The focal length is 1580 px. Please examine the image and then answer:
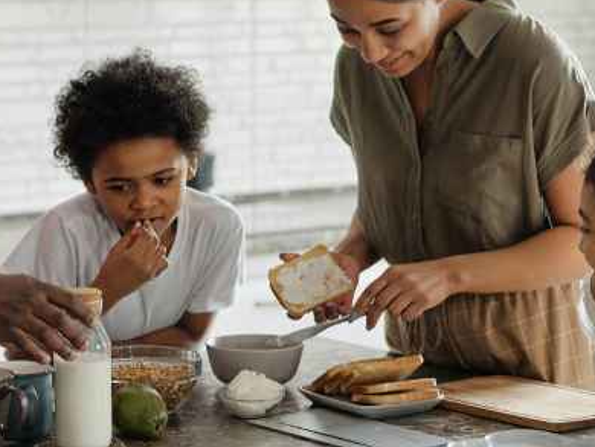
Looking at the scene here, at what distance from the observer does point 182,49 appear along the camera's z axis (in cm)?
508

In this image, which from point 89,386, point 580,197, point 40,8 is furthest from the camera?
point 40,8

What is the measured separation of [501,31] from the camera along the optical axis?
2762 mm

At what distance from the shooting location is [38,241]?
288cm

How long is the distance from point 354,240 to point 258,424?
80cm

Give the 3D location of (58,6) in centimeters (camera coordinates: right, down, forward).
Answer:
(-73, -67, 482)

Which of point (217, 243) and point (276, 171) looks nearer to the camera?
point (217, 243)

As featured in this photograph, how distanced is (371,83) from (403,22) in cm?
34

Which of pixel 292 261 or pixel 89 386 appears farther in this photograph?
pixel 292 261

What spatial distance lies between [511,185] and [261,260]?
1991 mm

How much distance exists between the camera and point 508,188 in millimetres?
2773

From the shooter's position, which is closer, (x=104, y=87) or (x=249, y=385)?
(x=249, y=385)

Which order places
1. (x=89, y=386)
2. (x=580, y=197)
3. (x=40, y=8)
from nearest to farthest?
(x=89, y=386)
(x=580, y=197)
(x=40, y=8)

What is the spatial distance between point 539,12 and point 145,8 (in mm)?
1688

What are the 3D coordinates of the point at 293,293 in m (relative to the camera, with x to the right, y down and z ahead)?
(-0.01, 0.12, 2.71)

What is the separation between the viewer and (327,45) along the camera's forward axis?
544 cm

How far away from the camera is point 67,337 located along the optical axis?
6.79 ft

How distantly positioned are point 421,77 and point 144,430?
970 millimetres

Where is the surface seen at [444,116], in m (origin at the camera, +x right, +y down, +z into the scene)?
(0.26, -0.19, 2.82)

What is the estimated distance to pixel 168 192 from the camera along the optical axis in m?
2.81

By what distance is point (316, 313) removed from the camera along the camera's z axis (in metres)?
2.73

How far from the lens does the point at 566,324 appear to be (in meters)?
2.91

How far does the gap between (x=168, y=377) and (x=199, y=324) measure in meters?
0.58
